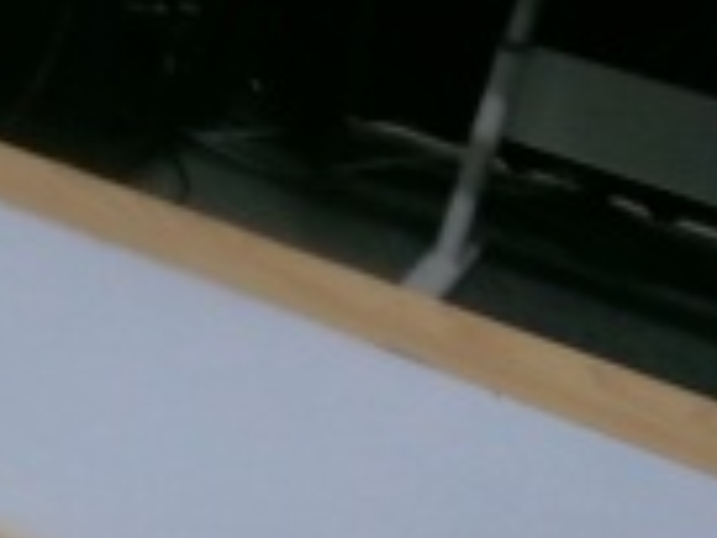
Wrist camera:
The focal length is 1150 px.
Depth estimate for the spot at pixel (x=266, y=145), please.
approximately 2251 millimetres
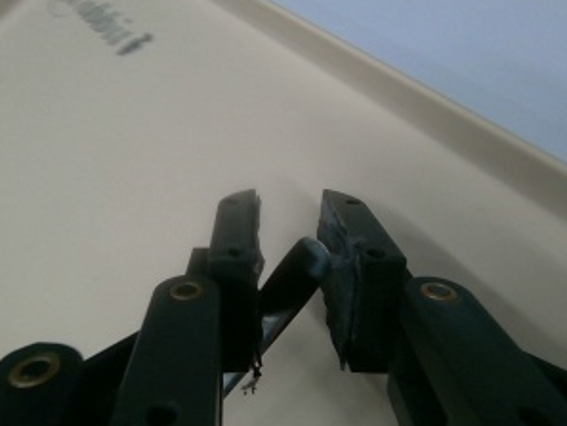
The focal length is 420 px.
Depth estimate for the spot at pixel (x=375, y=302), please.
approximately 78 millimetres
